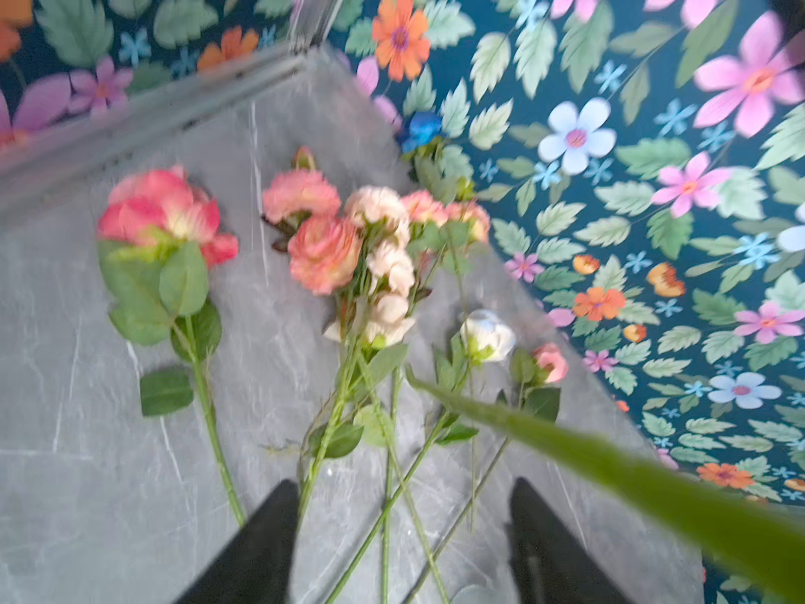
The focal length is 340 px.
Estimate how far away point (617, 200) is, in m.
0.461
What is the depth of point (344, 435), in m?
0.317
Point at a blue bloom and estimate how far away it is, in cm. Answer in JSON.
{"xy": [608, 76], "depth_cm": 38.4}
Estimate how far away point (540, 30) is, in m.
0.386
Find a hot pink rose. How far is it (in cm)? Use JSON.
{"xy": [326, 242], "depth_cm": 30.8}
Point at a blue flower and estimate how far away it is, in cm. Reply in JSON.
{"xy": [675, 116], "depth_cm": 38.0}
